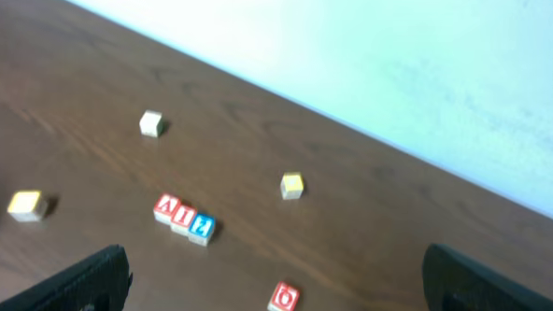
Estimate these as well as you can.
camera-to-pixel (416, 255) distance (m): 0.499
pixel (346, 297) to pixel (404, 295) dist (m): 0.092
pixel (215, 259)–pixel (126, 51) distance (m): 0.554
distance from pixel (435, 150) to pixel (32, 214) (m): 0.718
